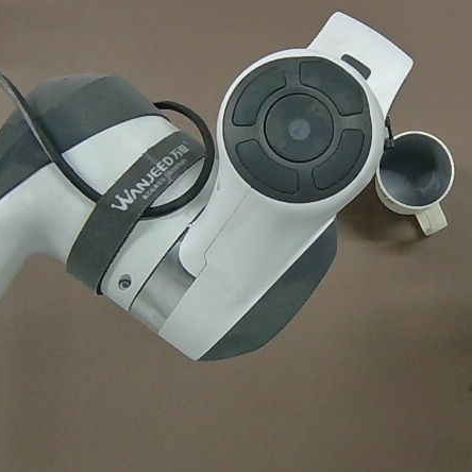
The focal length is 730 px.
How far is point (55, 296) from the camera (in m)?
0.84
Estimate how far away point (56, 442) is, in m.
0.82
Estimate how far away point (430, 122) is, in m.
0.87
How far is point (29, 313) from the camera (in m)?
0.84
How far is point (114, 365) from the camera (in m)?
0.84
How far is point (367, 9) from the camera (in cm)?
88.3
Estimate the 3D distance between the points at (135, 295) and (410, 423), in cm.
53.4
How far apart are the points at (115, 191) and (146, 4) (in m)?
0.59
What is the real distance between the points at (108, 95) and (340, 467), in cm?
58.4
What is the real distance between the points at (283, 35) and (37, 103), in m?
0.55
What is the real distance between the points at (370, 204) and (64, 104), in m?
0.53
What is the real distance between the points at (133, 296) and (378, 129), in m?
0.15
